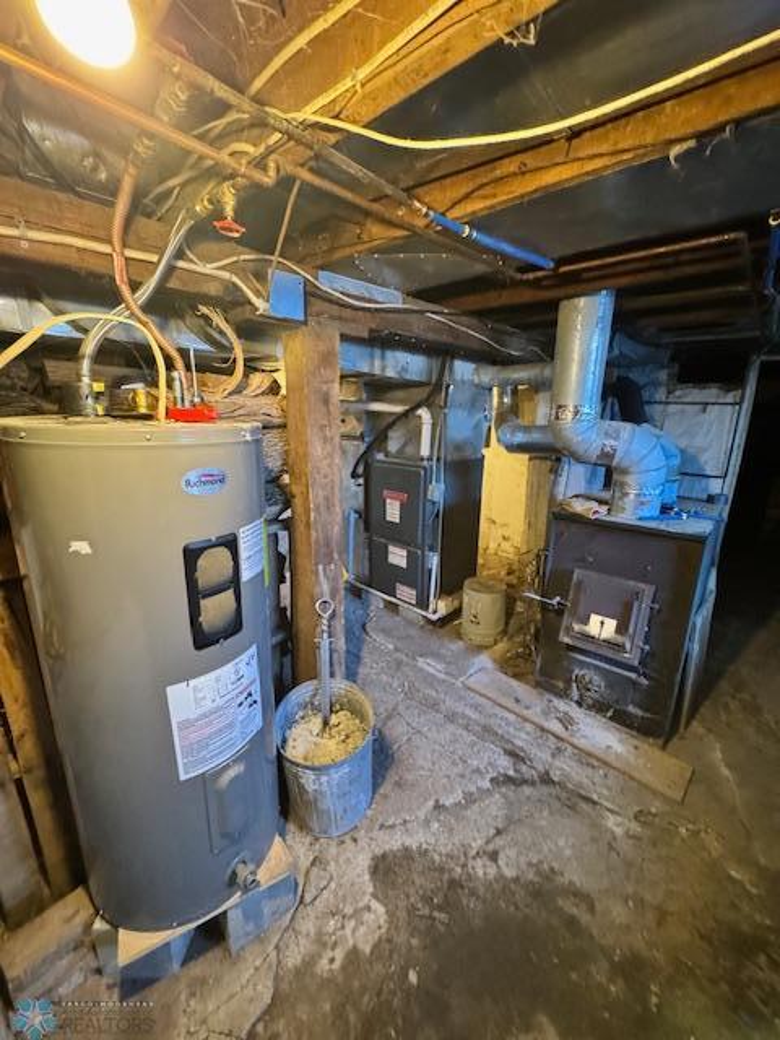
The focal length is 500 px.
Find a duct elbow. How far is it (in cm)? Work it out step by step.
Location: (639, 475)
Edges: (636, 519), (642, 426)
Span in the image = sqrt((642 - 636)^2 + (519 - 426)^2) = 93 px
Real span: about 31.5 cm
Depth = focal length * real span / span in the image = 500 * 31.5 / 93 = 169.4 cm
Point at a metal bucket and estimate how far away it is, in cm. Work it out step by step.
Location: (333, 780)
Edges: (316, 680), (333, 837)
Span in the image = sqrt((333 - 316)^2 + (837 - 680)^2) = 158 px
Real span: about 42.9 cm
Depth = focal length * real span / span in the image = 500 * 42.9 / 158 = 135.8 cm
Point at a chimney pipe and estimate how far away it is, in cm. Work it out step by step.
Location: (585, 421)
Edges: (559, 306), (642, 517)
Span in the image = sqrt((642 - 559)^2 + (517 - 306)^2) = 227 px
Real span: about 75.6 cm
Depth = focal length * real span / span in the image = 500 * 75.6 / 227 = 166.5 cm
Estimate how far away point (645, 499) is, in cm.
168.4
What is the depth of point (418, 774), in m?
1.57
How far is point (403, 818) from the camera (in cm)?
143.3
